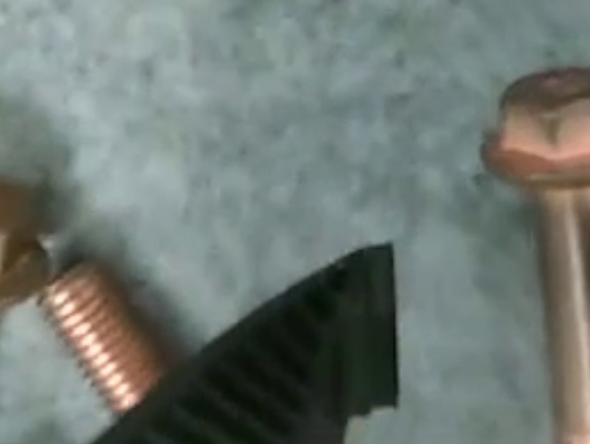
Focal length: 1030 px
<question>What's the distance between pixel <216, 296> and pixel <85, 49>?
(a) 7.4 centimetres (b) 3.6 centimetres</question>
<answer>(b)</answer>
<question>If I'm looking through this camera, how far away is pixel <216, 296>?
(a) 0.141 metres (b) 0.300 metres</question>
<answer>(a)</answer>
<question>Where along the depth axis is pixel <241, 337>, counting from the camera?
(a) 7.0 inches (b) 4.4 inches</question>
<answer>(b)</answer>
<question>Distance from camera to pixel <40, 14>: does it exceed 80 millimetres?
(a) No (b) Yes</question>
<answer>(b)</answer>
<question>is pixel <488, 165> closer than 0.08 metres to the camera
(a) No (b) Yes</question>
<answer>(a)</answer>
